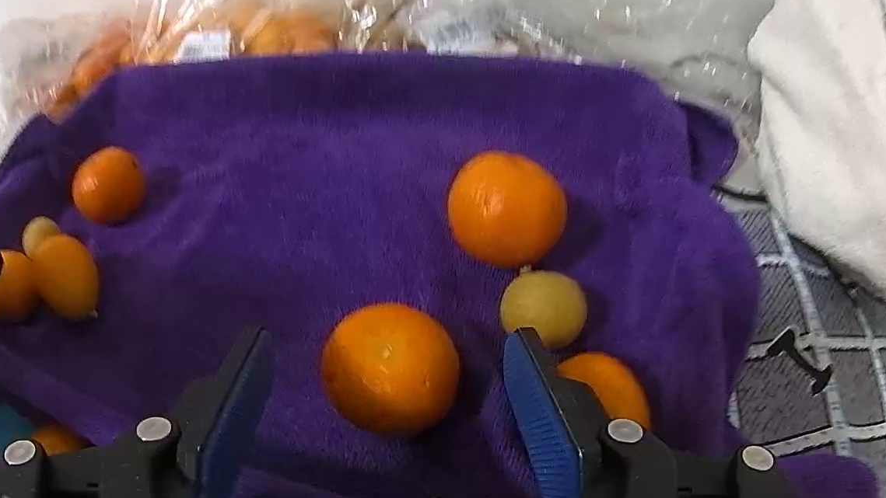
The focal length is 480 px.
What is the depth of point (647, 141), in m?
0.177
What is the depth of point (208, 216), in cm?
21.3
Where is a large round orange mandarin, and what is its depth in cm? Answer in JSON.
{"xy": [390, 367], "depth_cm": 12.3}
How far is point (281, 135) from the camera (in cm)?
25.2
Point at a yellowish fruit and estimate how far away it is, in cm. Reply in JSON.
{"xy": [541, 301], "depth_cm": 13.7}
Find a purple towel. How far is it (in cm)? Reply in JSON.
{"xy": [299, 178], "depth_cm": 22.4}
